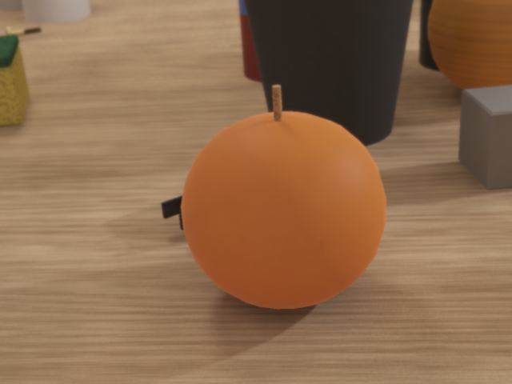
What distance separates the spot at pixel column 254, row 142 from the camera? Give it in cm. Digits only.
20.4

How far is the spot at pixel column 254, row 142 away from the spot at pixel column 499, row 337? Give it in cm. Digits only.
8.7

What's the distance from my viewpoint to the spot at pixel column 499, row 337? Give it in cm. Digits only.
20.6

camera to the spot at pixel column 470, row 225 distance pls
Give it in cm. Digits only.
26.7

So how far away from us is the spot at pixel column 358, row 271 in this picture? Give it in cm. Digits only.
21.1

